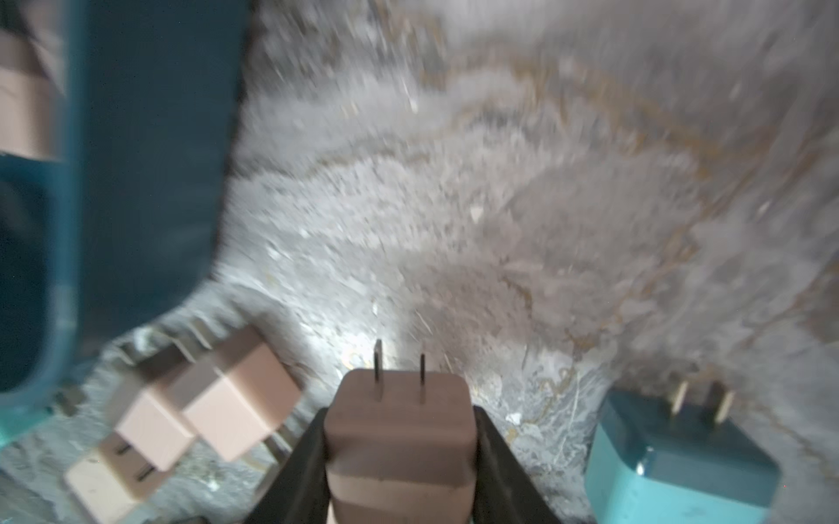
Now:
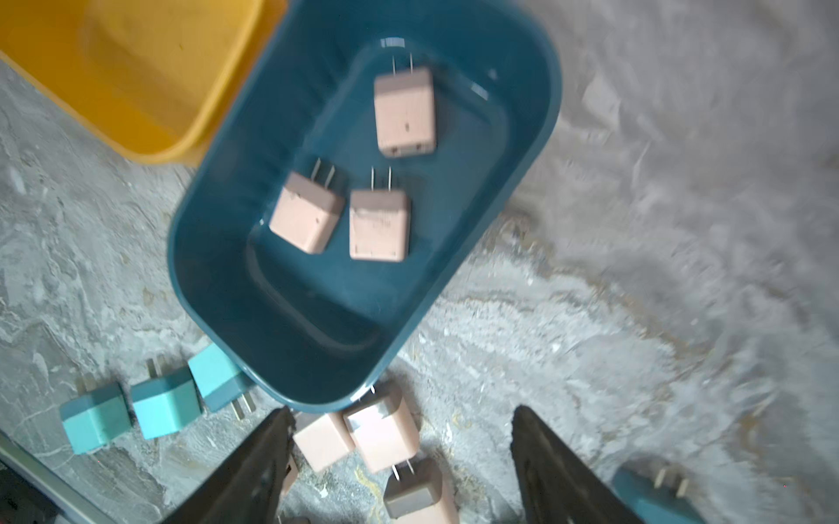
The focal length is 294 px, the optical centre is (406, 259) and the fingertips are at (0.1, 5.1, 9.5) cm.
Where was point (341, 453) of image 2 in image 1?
[183, 441]
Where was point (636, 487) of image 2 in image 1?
[640, 420]
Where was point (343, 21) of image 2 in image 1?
out of view
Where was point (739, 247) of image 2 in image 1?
out of view
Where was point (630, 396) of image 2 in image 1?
[617, 267]
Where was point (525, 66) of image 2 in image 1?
out of view
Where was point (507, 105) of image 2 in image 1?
out of view
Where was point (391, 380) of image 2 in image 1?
[250, 324]
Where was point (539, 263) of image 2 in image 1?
[423, 62]
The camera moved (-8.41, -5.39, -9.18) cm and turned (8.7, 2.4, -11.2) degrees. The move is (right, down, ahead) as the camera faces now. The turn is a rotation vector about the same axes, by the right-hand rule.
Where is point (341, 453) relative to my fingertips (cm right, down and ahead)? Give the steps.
Same point in image 1: (183, 441)
Lens distortion: small
Without the rotation = (183, 441) rotated by (-8.7, -2.4, 11.2) degrees = (97, 460)
Parallax in x = 97 - 341 = -244 px
Pixels from centre = 97 - 406 = -309 px
Depth = (focal length × move right - pixels from centre × move ahead) / parallax = (294 × (-8.41) - (-309) × (-9.18)) / (-244) = (-2472.54 - 2836.62) / (-244) = -5309.16 / (-244) = 21.8 cm
Right of the camera ≈ -4.8 cm
Down from the camera ≈ 13.5 cm
Offset = (right, down, depth) - fingertips = (-4.8, 13.5, 21.8) - (0.1, 5.1, 9.5) = (-4.9, 8.4, 12.3) cm
Between the fingers? no
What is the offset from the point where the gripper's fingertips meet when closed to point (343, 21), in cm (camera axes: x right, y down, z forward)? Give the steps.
Same point in image 1: out of view, so can't triangulate
Depth ≈ 19.6 cm
Right of the camera ≈ -4.2 cm
Down from the camera ≈ -14.8 cm
Offset = (right, down, depth) - fingertips = (-4.2, -14.8, 19.6) - (0.1, 5.1, 9.5) = (-4.3, -19.9, 10.1) cm
Between the fingers? no
